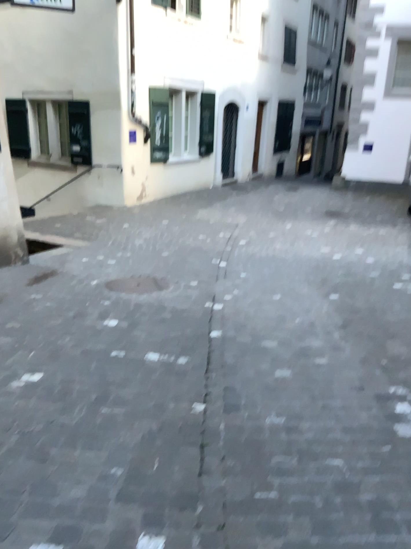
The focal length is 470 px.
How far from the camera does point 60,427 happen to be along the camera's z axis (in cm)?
224

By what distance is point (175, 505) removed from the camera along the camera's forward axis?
1772 millimetres

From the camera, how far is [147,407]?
2505 millimetres

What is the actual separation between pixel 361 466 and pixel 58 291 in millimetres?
3270

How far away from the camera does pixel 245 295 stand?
4.77 meters

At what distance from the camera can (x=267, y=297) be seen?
4702 mm

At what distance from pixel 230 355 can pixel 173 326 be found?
70cm

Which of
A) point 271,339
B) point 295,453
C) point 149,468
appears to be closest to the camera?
point 149,468

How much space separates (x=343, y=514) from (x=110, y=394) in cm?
137

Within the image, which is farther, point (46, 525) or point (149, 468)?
point (149, 468)

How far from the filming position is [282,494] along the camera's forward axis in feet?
6.11

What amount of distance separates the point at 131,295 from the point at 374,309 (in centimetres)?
229

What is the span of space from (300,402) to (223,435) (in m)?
0.55

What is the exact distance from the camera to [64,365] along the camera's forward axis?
2.94 metres

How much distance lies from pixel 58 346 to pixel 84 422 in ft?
3.48

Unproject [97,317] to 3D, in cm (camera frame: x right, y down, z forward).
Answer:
(-90, 36, 388)

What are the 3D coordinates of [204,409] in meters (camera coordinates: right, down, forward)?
(-0.01, 0.72, 2.51)

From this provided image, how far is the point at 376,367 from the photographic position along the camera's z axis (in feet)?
10.1

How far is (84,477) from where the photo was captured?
190cm

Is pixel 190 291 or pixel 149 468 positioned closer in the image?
pixel 149 468

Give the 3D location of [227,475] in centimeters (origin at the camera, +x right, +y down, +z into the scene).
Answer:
(9, 84, 198)

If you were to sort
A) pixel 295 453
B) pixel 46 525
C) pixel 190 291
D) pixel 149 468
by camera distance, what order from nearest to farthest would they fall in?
1. pixel 46 525
2. pixel 149 468
3. pixel 295 453
4. pixel 190 291
